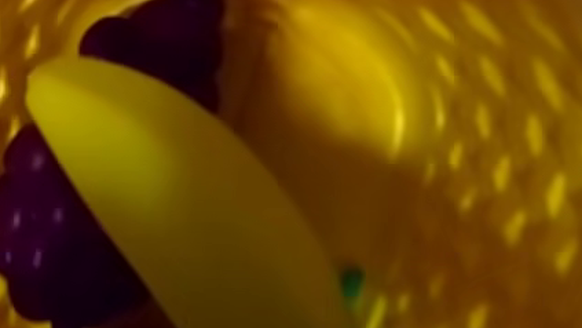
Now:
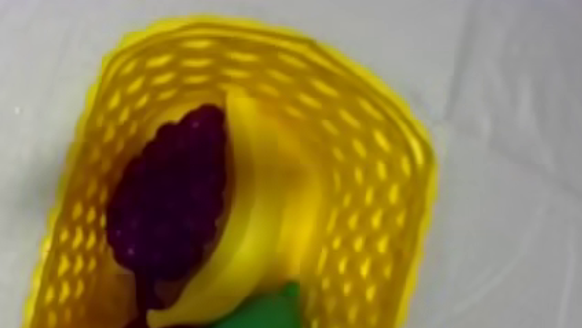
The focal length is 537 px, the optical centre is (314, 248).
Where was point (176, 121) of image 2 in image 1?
[122, 18]
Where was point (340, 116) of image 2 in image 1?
[469, 16]
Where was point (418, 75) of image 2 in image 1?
out of view
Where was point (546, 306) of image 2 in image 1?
out of view
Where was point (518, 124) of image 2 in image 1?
out of view
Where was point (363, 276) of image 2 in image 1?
[474, 326]
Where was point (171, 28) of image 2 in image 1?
out of view
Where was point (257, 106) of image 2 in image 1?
out of view
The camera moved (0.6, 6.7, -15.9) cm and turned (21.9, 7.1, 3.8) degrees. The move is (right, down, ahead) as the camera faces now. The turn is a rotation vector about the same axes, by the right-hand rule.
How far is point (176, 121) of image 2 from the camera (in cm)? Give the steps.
Match in image 1: (122, 18)
Lens distortion: too large to triangulate
Estimated depth ≈ 30.0 cm
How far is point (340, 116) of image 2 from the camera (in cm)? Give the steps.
Match in image 1: (469, 16)
Lens distortion: too large to triangulate
Estimated depth ≈ 30.6 cm
